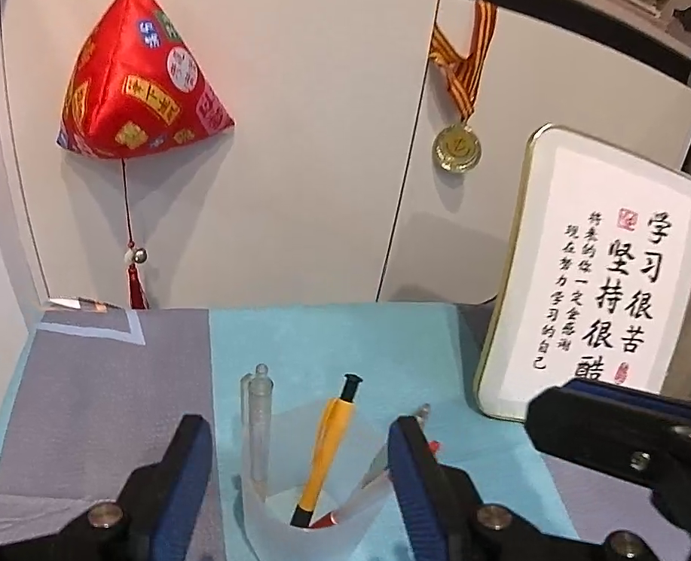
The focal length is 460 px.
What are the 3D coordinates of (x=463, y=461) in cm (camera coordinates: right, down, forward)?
(9.1, 13.5, 32.3)

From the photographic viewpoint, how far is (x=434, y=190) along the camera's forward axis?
0.63m

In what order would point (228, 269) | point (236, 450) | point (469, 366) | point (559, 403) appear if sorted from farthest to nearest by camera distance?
point (228, 269) → point (469, 366) → point (236, 450) → point (559, 403)

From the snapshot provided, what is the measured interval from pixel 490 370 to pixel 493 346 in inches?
0.77

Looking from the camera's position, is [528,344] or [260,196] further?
[260,196]

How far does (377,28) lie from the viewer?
481 millimetres

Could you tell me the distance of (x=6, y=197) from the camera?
0.48m

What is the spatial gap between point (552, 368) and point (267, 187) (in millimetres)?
403

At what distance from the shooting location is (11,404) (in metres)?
0.28

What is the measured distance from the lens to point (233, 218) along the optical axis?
59.8 centimetres

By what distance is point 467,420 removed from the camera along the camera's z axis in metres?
0.36

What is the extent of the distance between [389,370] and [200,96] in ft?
1.07

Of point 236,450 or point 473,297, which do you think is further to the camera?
point 473,297

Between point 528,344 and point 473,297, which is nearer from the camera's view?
point 528,344

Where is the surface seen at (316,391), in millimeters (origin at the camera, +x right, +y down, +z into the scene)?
(-23, 88, 360)

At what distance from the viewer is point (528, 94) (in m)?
0.56

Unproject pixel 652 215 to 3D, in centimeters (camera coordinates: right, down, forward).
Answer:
(26.1, -5.8, 32.6)

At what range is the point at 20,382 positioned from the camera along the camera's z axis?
304 mm

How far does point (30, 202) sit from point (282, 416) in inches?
20.45

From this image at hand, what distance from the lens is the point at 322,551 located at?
0.669 ft

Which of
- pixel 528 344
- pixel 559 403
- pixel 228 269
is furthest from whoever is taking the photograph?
pixel 228 269

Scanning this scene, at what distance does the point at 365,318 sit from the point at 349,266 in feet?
0.80

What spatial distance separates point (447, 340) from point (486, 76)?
0.35 metres
